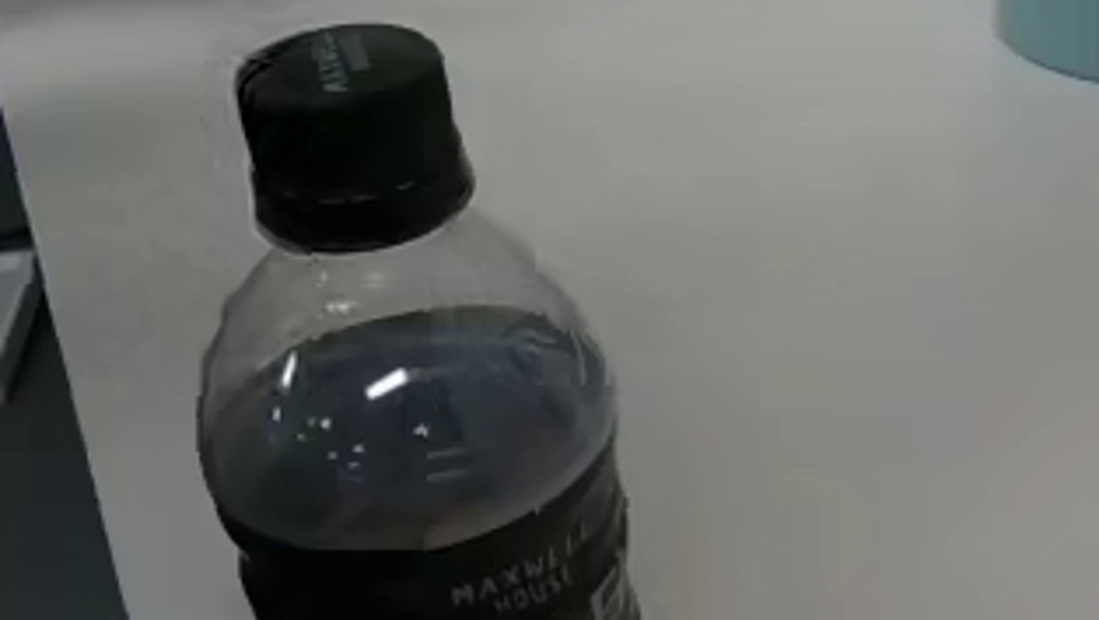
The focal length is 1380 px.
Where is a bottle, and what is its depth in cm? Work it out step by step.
Position in the image: (442, 572)
Endpoints: (239, 558), (614, 433)
Size in pixels = √((614 - 239)² + (558 - 433)²) = 395 px
Actual size ≈ 6.4 cm
Distance = focal length · actual size / size in pixels = 1380 · 6.4 / 395 = 22.4 cm
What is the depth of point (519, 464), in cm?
21.0
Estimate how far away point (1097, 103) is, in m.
0.599
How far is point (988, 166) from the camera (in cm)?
55.5
